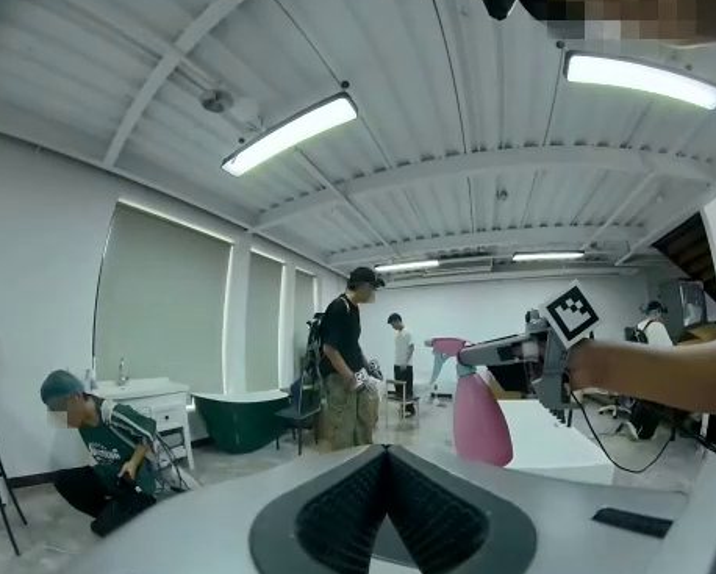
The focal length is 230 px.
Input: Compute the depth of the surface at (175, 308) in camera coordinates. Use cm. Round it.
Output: Approximately 250 centimeters.
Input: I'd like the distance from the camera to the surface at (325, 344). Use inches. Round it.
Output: 65 inches.
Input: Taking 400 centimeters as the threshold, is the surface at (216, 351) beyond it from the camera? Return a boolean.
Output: false
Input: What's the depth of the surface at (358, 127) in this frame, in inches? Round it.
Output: The camera is 75 inches from the surface at (358, 127).
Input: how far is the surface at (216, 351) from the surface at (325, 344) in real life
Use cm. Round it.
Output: That's roughly 213 centimeters.
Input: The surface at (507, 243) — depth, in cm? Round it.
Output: Estimated at 332 centimeters.
